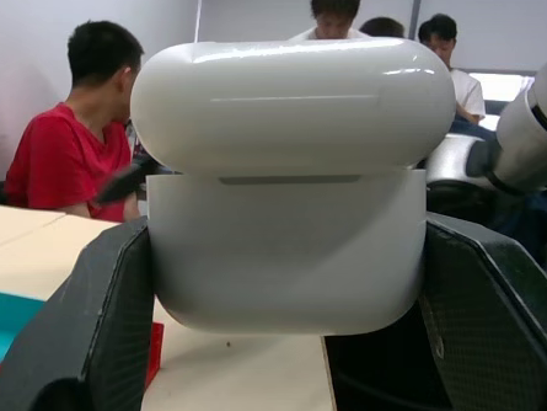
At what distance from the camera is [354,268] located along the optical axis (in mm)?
87

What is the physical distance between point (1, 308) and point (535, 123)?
423 millimetres

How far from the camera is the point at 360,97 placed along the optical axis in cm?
7.3

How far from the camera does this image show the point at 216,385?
356mm

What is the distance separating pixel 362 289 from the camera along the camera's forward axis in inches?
3.42

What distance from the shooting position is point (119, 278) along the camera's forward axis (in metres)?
0.073

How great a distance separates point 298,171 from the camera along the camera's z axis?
0.080 m

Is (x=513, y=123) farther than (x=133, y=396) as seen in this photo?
Yes

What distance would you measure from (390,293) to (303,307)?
0.015 m

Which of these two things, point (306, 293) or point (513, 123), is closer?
point (306, 293)

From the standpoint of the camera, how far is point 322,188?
0.085 metres

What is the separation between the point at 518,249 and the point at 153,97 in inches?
2.39

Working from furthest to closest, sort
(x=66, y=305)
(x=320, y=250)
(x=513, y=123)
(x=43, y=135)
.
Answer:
(x=43, y=135) → (x=513, y=123) → (x=320, y=250) → (x=66, y=305)

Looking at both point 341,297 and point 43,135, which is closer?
point 341,297

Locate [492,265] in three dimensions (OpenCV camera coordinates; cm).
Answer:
(3.2, 0.9, 7.4)

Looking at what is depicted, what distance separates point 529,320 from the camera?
0.065 metres

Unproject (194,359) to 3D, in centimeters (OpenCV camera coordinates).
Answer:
(-6.3, 12.3, 38.4)

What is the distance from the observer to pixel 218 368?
37.9 cm

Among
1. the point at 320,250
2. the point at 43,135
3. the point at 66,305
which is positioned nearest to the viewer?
the point at 66,305

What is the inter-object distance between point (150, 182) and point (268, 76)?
31mm

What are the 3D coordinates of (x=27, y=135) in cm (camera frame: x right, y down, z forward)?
(-53.9, -15.1, 101.5)

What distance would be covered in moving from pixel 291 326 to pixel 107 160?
115.6cm

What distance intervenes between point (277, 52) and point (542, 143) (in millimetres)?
335
